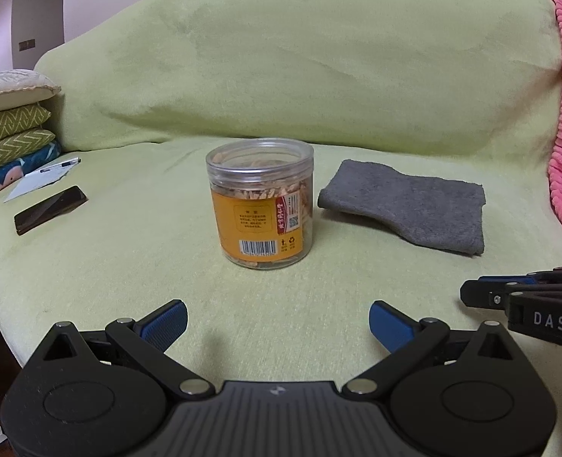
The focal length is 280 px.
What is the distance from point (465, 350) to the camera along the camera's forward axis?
6.8 centimetres

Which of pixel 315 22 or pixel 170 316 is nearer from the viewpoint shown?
pixel 170 316

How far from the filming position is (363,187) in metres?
0.304

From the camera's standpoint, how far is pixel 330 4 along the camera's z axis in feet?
1.275

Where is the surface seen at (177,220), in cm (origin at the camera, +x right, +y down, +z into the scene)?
(-11.3, -0.9, 29.8)

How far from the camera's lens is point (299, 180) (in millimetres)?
192

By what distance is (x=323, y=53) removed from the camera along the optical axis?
0.439 metres

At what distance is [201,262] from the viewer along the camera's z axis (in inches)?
9.21

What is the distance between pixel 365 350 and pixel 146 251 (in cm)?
21.1

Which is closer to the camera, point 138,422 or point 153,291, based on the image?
point 138,422

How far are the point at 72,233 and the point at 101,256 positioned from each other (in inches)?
4.06

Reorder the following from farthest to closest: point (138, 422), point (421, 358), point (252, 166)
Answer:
point (252, 166), point (421, 358), point (138, 422)

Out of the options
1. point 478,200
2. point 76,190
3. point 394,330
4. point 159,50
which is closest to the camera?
point 394,330

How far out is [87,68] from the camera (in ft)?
2.001

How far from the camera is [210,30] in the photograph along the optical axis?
492 mm

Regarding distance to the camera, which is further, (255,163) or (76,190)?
(76,190)

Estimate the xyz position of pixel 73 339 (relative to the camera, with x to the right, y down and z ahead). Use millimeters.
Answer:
(-69, 36, 70)

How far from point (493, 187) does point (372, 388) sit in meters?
0.446

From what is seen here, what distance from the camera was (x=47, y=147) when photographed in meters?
0.684

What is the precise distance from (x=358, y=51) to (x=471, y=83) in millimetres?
211

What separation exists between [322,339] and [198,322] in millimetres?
83

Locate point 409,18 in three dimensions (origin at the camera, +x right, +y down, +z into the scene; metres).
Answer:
(0.219, -0.364, 0.353)

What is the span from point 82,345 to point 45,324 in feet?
0.579
